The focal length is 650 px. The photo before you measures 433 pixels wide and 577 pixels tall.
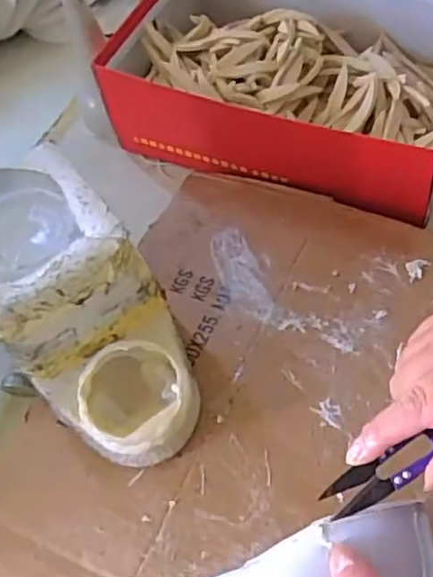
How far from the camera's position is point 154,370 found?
1.575 feet

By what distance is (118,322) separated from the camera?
476mm

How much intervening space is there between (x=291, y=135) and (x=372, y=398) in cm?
22.5

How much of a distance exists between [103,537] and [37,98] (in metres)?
0.513

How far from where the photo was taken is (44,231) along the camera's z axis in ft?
1.436

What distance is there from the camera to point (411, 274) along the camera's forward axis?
52.1cm

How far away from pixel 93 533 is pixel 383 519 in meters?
0.220

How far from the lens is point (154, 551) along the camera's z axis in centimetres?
44.6

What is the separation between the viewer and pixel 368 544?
31.9 cm

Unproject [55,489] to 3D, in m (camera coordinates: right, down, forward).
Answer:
(-0.111, 0.140, 0.483)

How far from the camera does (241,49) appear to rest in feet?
1.977

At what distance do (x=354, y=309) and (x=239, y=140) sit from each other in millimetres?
186

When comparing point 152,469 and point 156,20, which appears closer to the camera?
point 152,469

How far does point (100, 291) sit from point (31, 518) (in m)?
0.170

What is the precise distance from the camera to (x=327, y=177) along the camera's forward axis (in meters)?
0.556

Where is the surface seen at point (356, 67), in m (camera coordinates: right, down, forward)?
(0.137, -0.216, 0.610)

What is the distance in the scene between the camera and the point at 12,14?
80.3 centimetres

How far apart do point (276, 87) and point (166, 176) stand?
146mm

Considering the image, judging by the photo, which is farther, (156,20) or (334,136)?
(156,20)

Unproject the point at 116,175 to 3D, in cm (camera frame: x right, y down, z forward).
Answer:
(-10.0, -11.7, 67.8)
